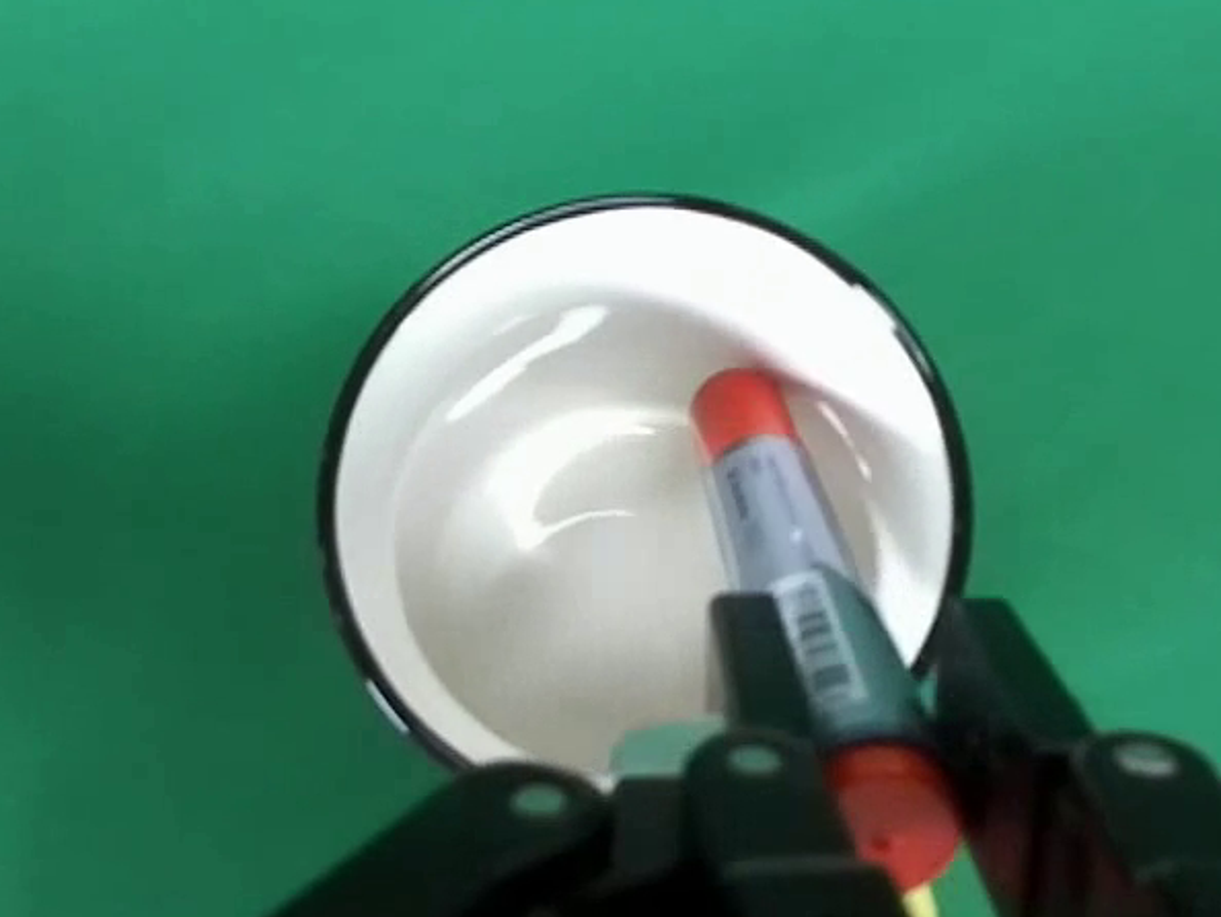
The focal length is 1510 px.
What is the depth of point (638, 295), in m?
0.24
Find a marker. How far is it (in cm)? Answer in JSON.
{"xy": [775, 504], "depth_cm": 19.9}
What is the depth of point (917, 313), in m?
0.32
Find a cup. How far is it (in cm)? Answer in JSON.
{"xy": [426, 457], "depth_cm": 23.7}
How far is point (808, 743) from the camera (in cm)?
13.4
